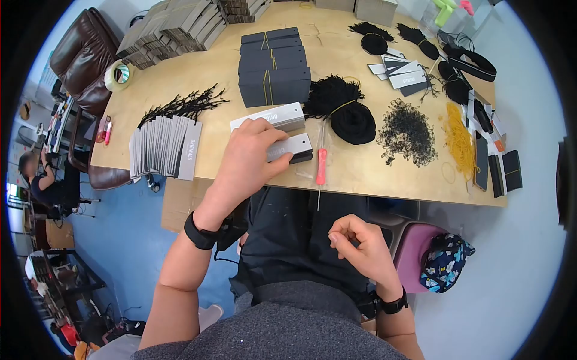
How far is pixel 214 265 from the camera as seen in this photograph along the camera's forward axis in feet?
3.25

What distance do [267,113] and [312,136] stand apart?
0.304 feet

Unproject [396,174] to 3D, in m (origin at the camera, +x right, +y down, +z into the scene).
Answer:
(0.206, -0.019, 0.314)

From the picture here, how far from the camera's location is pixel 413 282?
0.55 meters

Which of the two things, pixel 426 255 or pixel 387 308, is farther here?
pixel 426 255

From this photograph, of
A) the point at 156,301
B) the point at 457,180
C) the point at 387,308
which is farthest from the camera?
the point at 457,180

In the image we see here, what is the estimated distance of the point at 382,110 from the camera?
33.8 centimetres

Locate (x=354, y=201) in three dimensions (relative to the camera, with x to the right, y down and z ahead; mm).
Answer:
(152, 40, 419)

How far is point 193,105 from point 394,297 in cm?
56.2

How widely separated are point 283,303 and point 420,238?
1.839ft

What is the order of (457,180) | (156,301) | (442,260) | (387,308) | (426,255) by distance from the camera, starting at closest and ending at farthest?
(156,301) → (387,308) → (457,180) → (442,260) → (426,255)

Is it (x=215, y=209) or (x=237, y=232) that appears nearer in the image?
(x=215, y=209)

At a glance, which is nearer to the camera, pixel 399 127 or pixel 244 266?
pixel 399 127

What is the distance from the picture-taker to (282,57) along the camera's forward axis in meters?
0.28

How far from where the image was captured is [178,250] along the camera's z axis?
0.23 metres

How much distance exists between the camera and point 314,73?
0.36 meters

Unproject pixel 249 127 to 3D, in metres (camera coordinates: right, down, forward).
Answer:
(-0.056, -0.079, 0.246)

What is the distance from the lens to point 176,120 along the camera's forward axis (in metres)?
0.33

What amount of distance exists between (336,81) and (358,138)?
0.448 ft

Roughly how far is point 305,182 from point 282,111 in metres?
0.13

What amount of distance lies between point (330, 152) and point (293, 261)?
26.8 centimetres

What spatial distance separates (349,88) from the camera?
0.33m

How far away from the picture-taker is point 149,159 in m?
0.32
